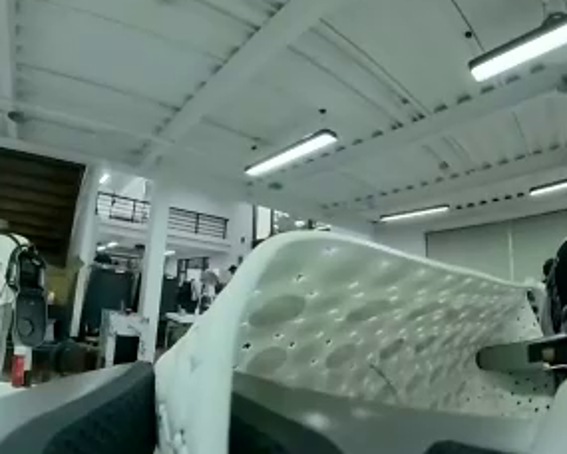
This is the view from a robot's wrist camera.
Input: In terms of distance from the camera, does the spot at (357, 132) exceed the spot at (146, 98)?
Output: Yes
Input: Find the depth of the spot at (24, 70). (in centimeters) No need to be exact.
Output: 165 cm
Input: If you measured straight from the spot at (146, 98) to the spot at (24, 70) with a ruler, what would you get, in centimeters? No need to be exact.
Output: 113 cm
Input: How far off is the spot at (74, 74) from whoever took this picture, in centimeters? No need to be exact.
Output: 188 cm
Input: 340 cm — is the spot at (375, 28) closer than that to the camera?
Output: Yes
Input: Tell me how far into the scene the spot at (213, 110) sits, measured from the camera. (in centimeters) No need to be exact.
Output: 275 cm
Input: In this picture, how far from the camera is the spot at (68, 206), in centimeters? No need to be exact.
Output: 356 cm
